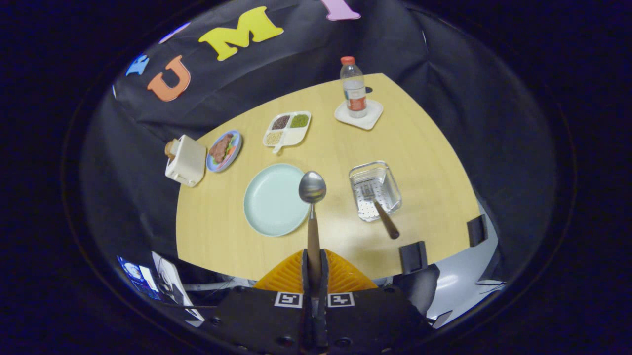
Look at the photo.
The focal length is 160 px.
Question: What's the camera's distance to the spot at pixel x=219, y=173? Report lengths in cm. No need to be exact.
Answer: ~53 cm

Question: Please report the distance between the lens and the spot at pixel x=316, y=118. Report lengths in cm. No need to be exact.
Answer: ~50 cm

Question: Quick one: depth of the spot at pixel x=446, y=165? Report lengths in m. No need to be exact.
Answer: ~0.31 m

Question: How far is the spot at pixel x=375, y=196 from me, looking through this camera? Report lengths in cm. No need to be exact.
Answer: ~32 cm

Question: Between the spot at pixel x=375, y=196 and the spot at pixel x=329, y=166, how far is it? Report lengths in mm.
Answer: ~147 mm

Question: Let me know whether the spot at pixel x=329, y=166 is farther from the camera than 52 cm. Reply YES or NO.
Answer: NO

